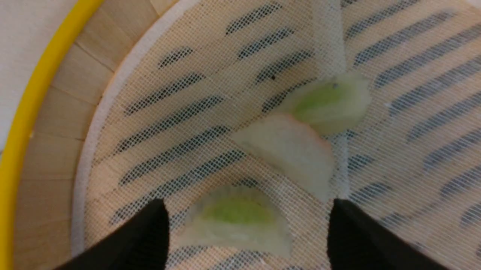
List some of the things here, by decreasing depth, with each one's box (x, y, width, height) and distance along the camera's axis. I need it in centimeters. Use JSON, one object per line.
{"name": "yellow-rimmed steamer basket", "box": [0, 0, 481, 270], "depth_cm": 15.2}
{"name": "green and white vegetable piece", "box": [276, 71, 96, 64], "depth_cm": 14.7}
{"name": "green and white vegetable piece", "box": [232, 114, 103, 88], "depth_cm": 14.6}
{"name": "green and white vegetable piece", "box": [178, 185, 114, 72], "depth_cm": 14.1}

